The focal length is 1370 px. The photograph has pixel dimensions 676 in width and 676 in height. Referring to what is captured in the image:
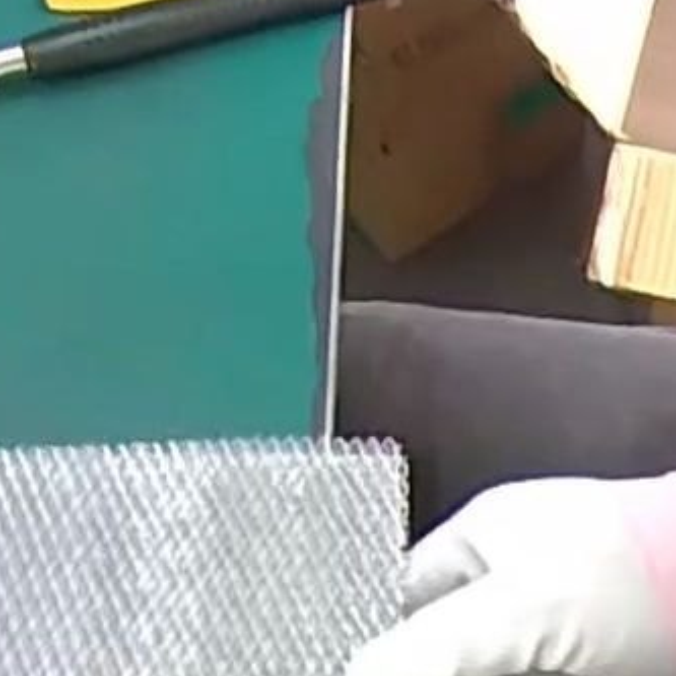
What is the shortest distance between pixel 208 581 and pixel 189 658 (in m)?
0.022

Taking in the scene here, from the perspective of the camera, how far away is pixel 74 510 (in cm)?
41.5

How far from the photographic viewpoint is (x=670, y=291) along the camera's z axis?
0.845 meters

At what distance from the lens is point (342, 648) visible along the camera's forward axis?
1.307 feet

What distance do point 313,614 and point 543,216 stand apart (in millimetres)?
924

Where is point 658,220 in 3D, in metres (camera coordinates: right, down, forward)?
(0.208, -0.076, 0.874)

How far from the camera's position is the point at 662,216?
0.877 m

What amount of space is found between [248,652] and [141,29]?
0.224 meters

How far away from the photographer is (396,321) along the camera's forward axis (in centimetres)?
63.6

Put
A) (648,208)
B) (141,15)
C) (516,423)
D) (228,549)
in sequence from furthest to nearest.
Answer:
(648,208), (516,423), (141,15), (228,549)

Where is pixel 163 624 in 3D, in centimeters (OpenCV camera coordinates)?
(-4.8, 8.0, 40.1)

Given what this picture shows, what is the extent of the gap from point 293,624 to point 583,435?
0.705 ft

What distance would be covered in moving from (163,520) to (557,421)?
22.1 centimetres

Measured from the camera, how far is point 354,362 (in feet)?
1.982

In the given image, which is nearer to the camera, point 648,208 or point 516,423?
point 516,423

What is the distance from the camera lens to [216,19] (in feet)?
1.637

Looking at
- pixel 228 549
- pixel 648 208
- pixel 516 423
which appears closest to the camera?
pixel 228 549

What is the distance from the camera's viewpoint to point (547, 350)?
61.1 cm

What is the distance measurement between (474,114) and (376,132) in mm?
97

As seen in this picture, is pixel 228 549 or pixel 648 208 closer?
pixel 228 549

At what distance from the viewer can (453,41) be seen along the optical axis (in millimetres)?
1176

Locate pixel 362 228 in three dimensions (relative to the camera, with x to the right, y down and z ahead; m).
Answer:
(0.022, -0.100, 1.250)
